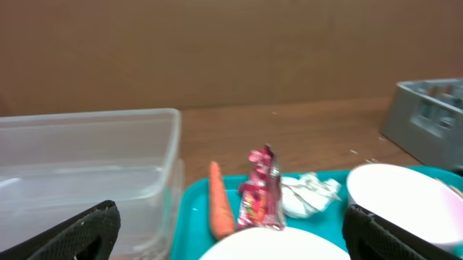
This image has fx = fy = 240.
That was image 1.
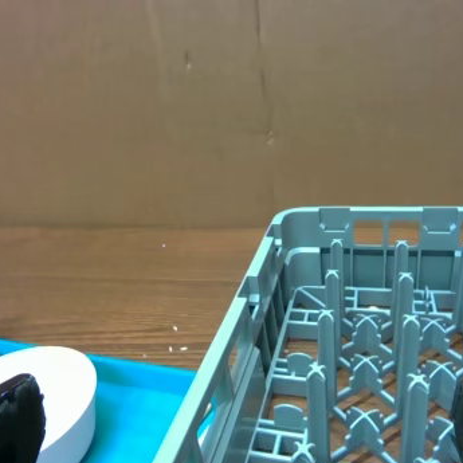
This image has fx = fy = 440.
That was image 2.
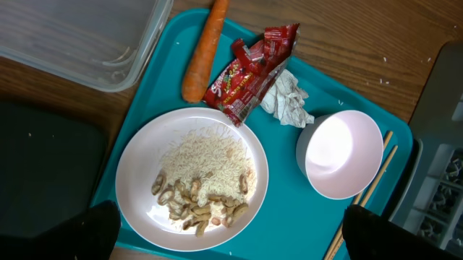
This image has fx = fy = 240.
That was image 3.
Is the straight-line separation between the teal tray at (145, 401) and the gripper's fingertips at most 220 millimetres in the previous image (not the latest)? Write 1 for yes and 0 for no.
0

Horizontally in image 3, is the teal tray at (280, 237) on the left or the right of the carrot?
right

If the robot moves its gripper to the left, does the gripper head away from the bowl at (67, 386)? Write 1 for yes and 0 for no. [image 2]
0

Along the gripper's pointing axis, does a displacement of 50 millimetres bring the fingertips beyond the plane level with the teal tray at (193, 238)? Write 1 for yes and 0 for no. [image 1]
0

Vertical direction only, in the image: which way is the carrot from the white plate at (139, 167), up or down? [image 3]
up

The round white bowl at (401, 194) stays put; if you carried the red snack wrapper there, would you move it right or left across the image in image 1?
right

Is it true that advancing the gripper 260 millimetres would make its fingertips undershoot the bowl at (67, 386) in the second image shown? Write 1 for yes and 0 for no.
0

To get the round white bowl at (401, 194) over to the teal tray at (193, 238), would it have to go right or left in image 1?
left

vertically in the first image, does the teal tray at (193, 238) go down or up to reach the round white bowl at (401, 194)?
up

